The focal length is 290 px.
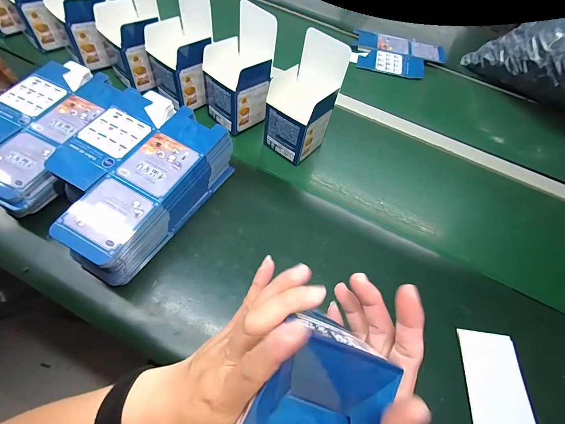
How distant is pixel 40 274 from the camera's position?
1.228ft

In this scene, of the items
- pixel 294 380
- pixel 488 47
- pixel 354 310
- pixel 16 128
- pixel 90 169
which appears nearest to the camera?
pixel 294 380

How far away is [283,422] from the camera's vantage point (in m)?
0.170

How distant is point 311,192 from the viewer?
495 millimetres

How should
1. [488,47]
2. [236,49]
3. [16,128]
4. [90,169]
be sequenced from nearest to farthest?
[90,169] → [16,128] → [236,49] → [488,47]

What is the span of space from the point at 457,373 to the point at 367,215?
0.793 ft

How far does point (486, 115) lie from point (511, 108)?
0.052m

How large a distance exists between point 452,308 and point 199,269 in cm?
35.9

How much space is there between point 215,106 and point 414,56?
0.521m

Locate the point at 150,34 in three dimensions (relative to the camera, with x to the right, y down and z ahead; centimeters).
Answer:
(-22.2, -29.8, 48.5)

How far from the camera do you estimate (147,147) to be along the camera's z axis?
0.388m

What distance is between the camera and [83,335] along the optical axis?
36.16 inches

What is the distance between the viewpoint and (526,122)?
0.727 m

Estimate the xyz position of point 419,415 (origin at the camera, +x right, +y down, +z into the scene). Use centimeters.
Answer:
(6.9, 10.2, 14.5)

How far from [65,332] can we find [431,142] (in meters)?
1.160

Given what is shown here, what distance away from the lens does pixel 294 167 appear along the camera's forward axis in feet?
1.703

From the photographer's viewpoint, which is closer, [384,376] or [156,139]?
[384,376]

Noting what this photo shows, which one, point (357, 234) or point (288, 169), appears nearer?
point (357, 234)

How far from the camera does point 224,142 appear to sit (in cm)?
42.4

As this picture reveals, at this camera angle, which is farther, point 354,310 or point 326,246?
point 326,246

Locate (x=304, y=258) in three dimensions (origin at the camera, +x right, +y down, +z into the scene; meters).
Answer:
(0.032, 0.069, 0.429)

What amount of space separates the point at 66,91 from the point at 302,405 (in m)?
0.535

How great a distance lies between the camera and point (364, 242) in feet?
1.465
